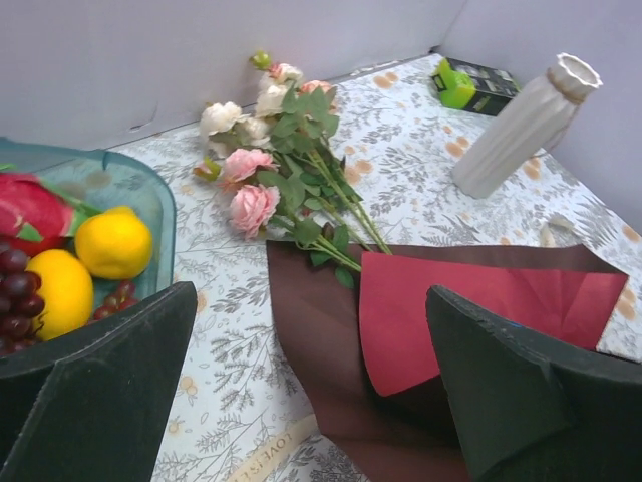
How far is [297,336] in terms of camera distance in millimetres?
458

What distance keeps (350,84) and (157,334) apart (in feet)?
2.420

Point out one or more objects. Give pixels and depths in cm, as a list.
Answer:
- fruit bowl (136, 181): 42.2 cm

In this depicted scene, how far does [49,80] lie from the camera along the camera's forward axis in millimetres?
412

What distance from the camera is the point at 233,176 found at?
498 mm

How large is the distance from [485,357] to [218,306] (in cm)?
38.4

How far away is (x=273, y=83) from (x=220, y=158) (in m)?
0.135

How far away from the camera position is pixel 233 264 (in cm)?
48.3

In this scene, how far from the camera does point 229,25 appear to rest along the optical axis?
51.0 cm

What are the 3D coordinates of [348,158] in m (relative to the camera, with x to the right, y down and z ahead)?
(0.058, -0.142, 0.648)

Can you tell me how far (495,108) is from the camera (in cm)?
84.5

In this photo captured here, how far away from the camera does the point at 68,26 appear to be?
0.384 metres

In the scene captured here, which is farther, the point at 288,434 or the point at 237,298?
the point at 237,298

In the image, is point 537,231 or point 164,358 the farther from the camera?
point 537,231

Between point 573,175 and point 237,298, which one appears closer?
point 237,298

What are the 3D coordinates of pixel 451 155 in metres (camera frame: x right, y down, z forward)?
(0.263, -0.169, 0.743)

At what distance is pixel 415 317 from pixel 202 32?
17.64 inches

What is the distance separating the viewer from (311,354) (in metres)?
0.453
